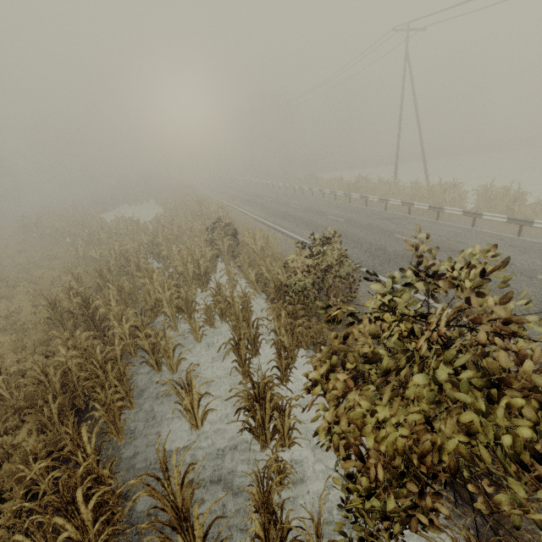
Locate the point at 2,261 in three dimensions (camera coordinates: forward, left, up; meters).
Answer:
(17.86, 17.66, 0.64)

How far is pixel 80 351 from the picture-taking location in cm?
635

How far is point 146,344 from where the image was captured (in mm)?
6934

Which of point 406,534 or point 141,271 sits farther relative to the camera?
point 141,271

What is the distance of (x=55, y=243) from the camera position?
21359 mm

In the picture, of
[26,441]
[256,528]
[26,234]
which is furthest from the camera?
[26,234]

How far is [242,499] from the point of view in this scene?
4656 mm

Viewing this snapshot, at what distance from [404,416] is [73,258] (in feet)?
63.0

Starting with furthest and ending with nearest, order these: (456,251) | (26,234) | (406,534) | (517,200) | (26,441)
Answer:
(26,234) → (517,200) → (456,251) → (26,441) → (406,534)

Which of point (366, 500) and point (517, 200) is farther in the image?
point (517, 200)

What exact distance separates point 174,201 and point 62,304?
973 inches

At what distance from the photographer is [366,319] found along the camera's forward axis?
13.2 feet

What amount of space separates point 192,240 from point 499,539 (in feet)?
45.9

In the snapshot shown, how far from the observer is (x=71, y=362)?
661 centimetres

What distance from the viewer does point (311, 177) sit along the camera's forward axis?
31.9 metres

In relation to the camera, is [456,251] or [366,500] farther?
[456,251]

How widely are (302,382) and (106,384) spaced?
4.47m
